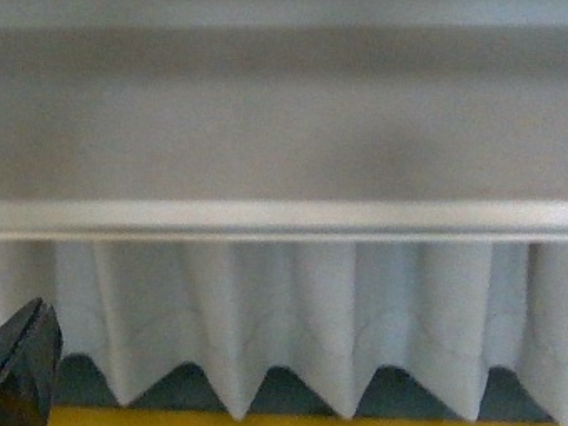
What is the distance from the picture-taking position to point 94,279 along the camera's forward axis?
77.6cm

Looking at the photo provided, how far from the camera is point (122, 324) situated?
74.5cm

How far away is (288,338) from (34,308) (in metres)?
0.68

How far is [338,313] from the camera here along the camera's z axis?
77.4 cm

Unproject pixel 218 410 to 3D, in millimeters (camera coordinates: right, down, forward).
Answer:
(-80, 234, 813)

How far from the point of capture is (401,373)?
83.6 cm

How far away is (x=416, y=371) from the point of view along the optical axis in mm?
809

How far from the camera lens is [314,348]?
29.73 inches

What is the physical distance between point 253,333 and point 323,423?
5.91 inches

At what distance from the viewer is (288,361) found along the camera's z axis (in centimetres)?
80.2

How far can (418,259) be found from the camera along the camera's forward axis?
32.23 inches

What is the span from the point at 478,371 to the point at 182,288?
1.122ft

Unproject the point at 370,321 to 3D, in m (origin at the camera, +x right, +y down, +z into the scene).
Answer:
(0.096, 0.121, 0.774)

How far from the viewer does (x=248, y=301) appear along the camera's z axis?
0.78 meters

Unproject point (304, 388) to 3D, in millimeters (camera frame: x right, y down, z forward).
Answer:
(24, 211, 829)
